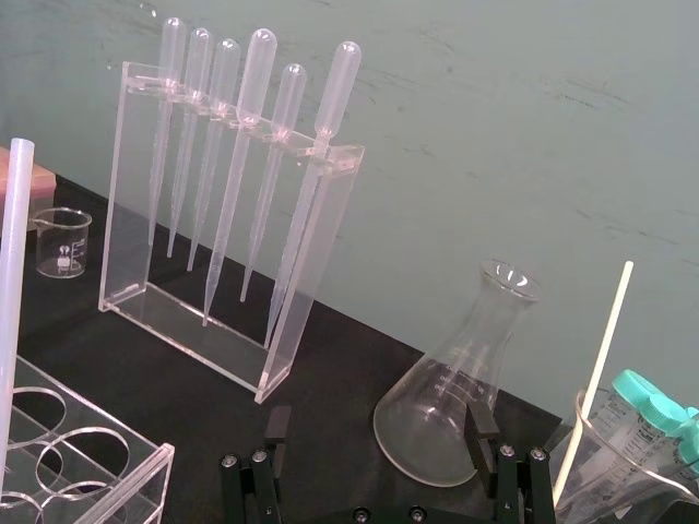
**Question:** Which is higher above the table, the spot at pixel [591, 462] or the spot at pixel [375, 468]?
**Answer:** spot at pixel [591, 462]

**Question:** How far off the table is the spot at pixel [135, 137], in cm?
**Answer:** 14

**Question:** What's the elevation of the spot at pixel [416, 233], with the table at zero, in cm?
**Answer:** 3

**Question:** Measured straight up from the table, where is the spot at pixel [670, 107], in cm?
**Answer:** 30

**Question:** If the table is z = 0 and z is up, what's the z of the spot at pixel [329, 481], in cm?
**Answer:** 0

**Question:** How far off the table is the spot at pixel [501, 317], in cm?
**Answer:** 12

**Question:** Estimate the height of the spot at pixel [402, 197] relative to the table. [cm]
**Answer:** 7

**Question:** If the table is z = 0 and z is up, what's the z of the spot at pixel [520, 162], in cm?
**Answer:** 18

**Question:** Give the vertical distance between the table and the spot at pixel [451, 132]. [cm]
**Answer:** 18

